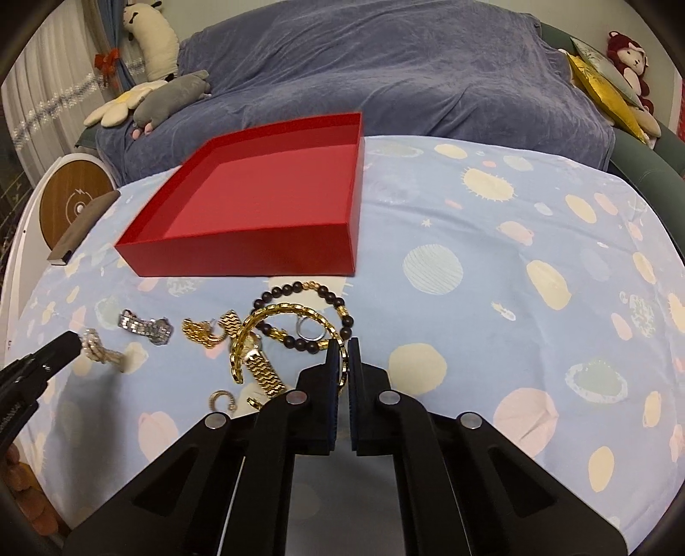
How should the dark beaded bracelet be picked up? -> Gently, without stretching its string
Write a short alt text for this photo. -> A gripper reaches over jewelry and a red box on a spotted cloth.
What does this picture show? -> A black gripper is over a light blue spotted cloth with bracelets, watches and other jewelry beside an open red box, with a covered sofa and plush toys behind.
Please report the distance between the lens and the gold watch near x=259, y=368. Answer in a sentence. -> The scene depth at the gold watch near x=259, y=368 is 6.0 in.
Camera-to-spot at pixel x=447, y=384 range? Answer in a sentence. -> In this image, the depth of the spot at pixel x=447, y=384 is roughly 5.3 in.
